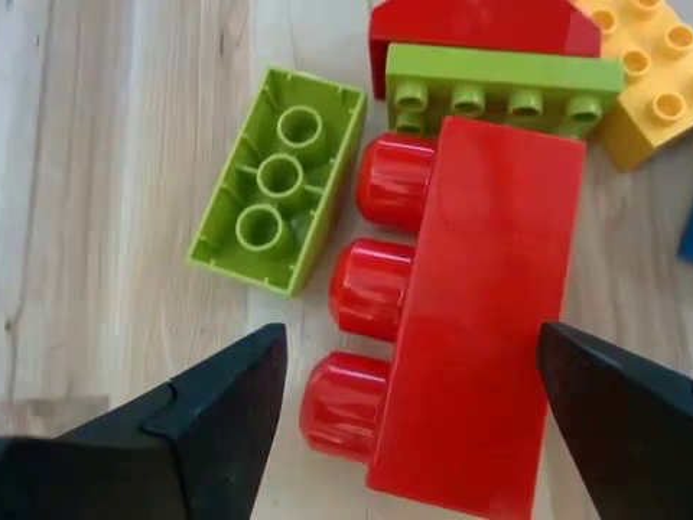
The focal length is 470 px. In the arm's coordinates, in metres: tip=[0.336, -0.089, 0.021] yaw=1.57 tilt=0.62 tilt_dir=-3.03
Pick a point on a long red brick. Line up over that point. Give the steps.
Long red brick: pixel (468, 318)
Where the gripper would land: (420, 347)
Error right in the image ≈ 0.012 m
Error up in the image ≈ 0.007 m
Image right, in the arm's axes = (cos(yaw), sin(yaw)) = (cos(1.57), sin(1.57)) = (0.001, 1.000)
Image up, in the arm's axes = (-sin(yaw), cos(yaw)) = (-1.000, 0.001)
Move = error right × image right + error up × image up = 0.012 × (0.001, 1.000) + 0.007 × (-1.000, 0.001) = (-0.007, 0.012) m
Goal = tip + move = (0.336, -0.089) + (-0.007, 0.012) = (0.329, -0.077) m
Length of the move = √((-0.007)² + 0.012²) = 0.014 m
Lined up to begin with (within 0.02 m)? 0.014 < 0.02, so yes
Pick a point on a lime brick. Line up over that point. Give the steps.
Lime brick: pixel (277, 182)
Where the gripper would land: (420, 347)
Error right in the image ≈ -0.041 m
Error up in the image ≈ 0.049 m
Image right, in the arm's axes = (cos(yaw), sin(yaw)) = (cos(1.57), sin(1.57)) = (0.001, 1.000)
Image up, in the arm's axes = (-sin(yaw), cos(yaw)) = (-1.000, 0.001)
Move = error right × image right + error up × image up = -0.041 × (0.001, 1.000) + 0.049 × (-1.000, 0.001) = (-0.049, -0.041) m
Goal = tip + move = (0.336, -0.089) + (-0.049, -0.041) = (0.287, -0.130) m
Length of the move = √((-0.049)² + (-0.041)²) = 0.064 m
Lined up to begin with (within 0.02 m)? 0.064 ≥ 0.02, so no
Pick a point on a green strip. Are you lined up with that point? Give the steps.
Green strip: pixel (504, 88)
Where the gripper would land: (420, 347)
Error right in the image ≈ 0.025 m
Error up in the image ≈ 0.069 m
Image right, in the arm's axes = (cos(yaw), sin(yaw)) = (cos(1.57), sin(1.57)) = (0.001, 1.000)
Image up, in the arm's axes = (-sin(yaw), cos(yaw)) = (-1.000, 0.001)
Move = error right × image right + error up × image up = 0.025 × (0.001, 1.000) + 0.069 × (-1.000, 0.001) = (-0.069, 0.025) m
Goal = tip + move = (0.336, -0.089) + (-0.069, 0.025) = (0.267, -0.064) m
Length of the move = √((-0.069)² + 0.025²) = 0.073 m
Lined up (within 0.02 m)? 0.073 ≥ 0.02, so no
